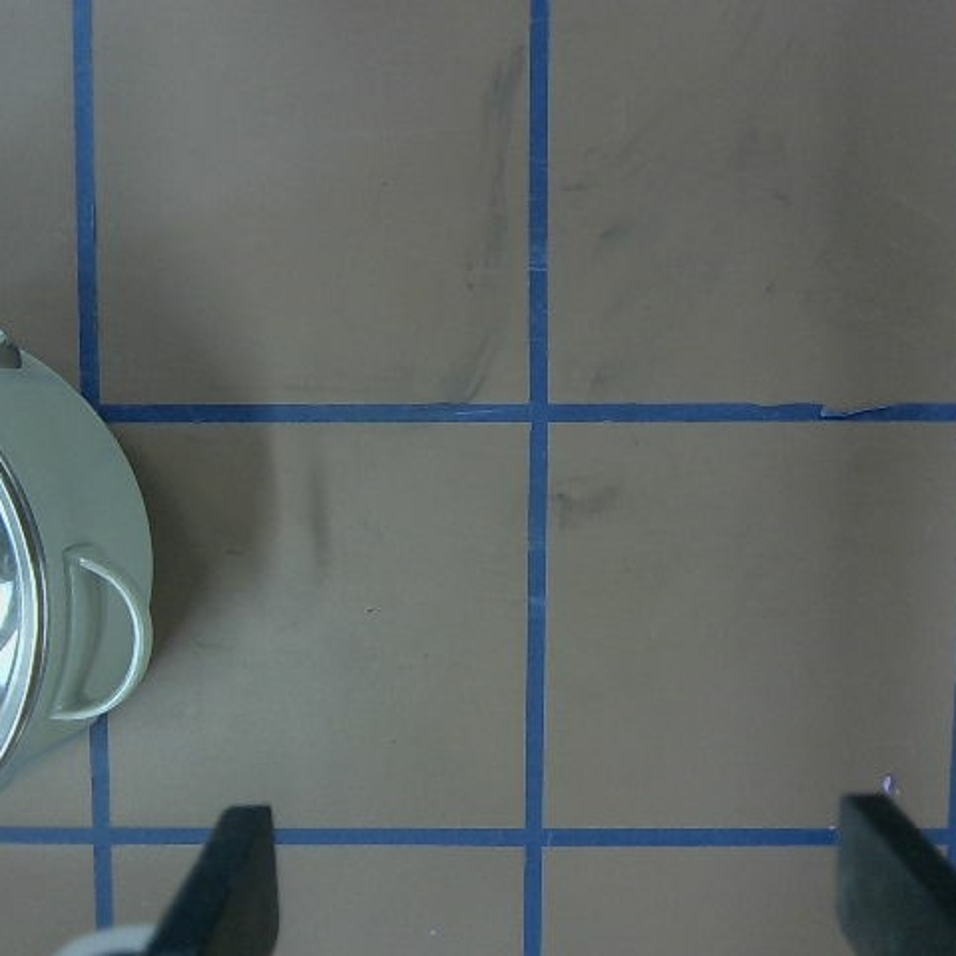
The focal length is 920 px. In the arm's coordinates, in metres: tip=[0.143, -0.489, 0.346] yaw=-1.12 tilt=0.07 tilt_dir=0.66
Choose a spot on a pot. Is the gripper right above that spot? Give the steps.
Pot: pixel (80, 536)
Going straight down, the gripper lands at: (514, 566)
Offset right in the image ≈ -0.193 m
Offset up in the image ≈ 0.029 m
Image right, in the arm's axes = (cos(yaw), sin(yaw)) = (cos(-1.12), sin(-1.12)) = (0.436, -0.900)
Image up, in the arm's axes = (-sin(yaw), cos(yaw)) = (0.900, 0.436)
Move = offset right × image right + offset up × image up = -0.193 × (0.436, -0.900) + 0.029 × (0.900, 0.436) = (-0.058, 0.186) m
New position = tip + move = (0.143, -0.489) + (-0.058, 0.186) = (0.085, -0.303) m
Length of the move = √((-0.058)² + 0.186²) = 0.195 m
Lined up (within 0.02 m)? 0.195 ≥ 0.02, so no
